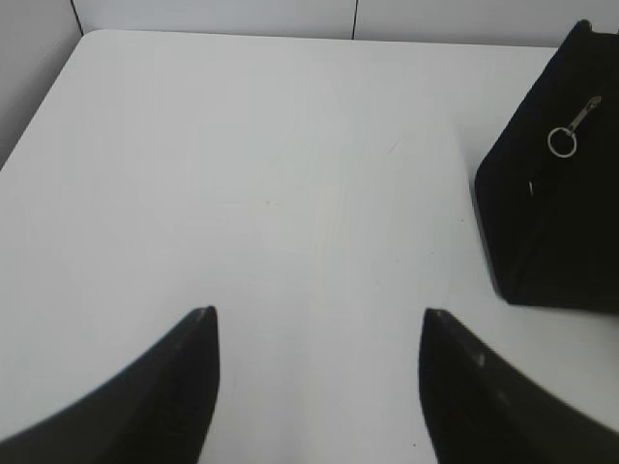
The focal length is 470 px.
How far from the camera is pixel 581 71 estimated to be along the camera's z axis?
293 mm

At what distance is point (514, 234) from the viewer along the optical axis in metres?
0.347

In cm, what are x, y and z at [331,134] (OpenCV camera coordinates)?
(1.9, -8.4, 47.2)

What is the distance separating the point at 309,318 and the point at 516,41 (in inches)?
19.20

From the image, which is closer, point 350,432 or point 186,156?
point 350,432

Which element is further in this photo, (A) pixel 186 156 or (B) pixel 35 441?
(A) pixel 186 156

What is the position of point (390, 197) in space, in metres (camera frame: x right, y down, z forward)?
(0.069, -0.019, 0.420)

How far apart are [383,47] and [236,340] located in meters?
0.429

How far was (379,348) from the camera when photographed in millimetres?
325

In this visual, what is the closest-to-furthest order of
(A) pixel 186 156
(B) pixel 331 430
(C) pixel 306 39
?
(B) pixel 331 430, (A) pixel 186 156, (C) pixel 306 39

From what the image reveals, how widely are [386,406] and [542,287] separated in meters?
0.143

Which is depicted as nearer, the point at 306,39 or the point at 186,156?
the point at 186,156

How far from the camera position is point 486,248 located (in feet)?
1.271

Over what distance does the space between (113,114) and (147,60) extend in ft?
0.340

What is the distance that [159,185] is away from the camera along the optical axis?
0.409m

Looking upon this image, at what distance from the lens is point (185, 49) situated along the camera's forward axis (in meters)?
0.560

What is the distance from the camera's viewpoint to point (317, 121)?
484 millimetres

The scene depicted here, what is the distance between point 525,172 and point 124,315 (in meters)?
0.298

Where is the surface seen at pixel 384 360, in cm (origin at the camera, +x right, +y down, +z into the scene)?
(4.8, 9.5, 32.0)

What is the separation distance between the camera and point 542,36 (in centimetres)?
61.2

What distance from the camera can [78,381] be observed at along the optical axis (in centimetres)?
29.5

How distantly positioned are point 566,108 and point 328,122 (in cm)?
23.3

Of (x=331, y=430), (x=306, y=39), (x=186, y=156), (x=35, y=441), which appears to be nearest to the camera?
(x=35, y=441)
